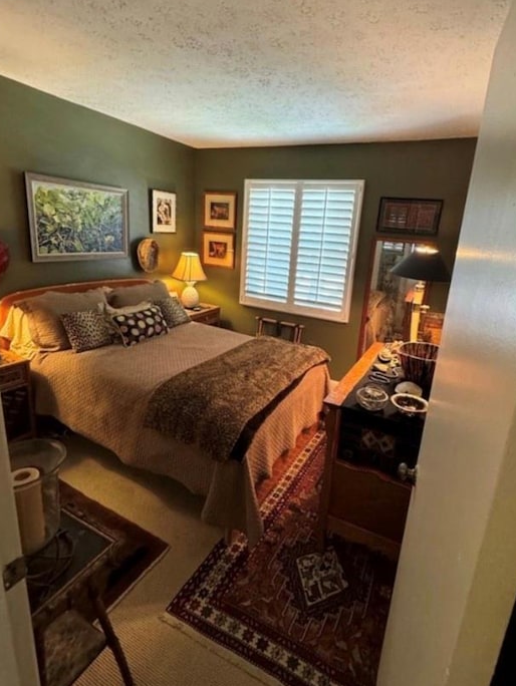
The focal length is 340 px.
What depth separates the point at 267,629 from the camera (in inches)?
59.4

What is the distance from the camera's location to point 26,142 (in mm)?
2589

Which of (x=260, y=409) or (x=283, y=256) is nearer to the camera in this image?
(x=260, y=409)

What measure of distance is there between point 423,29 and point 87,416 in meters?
2.68

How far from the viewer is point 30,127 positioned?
8.50 feet

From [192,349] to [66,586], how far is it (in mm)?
1925

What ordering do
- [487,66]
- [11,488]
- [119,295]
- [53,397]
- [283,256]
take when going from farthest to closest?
[283,256]
[119,295]
[53,397]
[487,66]
[11,488]

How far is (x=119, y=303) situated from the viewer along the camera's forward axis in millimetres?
3150

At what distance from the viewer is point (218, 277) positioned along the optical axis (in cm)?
428

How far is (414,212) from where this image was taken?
300 centimetres

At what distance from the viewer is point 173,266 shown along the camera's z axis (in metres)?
4.09

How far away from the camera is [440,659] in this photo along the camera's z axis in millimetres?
465

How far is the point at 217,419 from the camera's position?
6.06 feet

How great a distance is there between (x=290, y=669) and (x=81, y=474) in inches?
63.9

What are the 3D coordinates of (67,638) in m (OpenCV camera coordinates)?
(-0.62, 0.97, 1.26)

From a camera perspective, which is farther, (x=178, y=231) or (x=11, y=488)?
(x=178, y=231)

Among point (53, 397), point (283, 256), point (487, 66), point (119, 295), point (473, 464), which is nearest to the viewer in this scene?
point (473, 464)

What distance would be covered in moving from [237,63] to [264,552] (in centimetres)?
260

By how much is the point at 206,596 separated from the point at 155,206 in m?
3.40

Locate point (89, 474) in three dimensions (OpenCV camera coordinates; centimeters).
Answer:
(-106, 83, 235)

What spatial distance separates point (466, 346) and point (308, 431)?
232cm

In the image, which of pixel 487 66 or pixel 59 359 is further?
pixel 59 359

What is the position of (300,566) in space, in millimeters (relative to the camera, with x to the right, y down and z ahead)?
(222, 1099, 1771)
